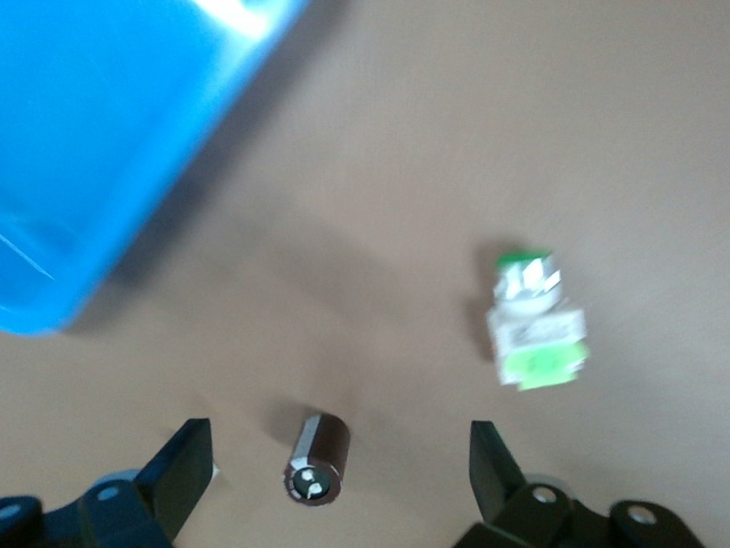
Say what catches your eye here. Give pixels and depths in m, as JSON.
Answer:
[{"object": "capacitor", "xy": [317, 458], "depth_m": 0.217}]

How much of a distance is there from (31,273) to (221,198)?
119 mm

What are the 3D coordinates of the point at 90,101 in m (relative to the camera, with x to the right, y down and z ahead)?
(-0.144, -0.092, 0.227)

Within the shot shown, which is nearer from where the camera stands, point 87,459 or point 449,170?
point 449,170

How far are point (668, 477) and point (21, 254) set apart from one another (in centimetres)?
38.8

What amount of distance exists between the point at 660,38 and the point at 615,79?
25 mm

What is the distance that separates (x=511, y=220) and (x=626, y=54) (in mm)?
91

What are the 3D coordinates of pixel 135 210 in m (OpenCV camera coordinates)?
(-0.110, -0.032, 0.208)

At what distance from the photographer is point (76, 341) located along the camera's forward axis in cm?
26.0

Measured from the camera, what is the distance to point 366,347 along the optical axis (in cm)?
24.6

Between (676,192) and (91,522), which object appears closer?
(91,522)

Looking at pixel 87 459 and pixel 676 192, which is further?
pixel 87 459

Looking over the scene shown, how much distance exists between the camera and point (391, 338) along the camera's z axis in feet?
0.798

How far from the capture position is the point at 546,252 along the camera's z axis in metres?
0.225

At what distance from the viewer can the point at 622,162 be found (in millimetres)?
214

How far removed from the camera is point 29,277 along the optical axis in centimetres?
24.3

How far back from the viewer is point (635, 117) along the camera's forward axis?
0.684ft

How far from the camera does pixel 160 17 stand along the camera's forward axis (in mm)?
215
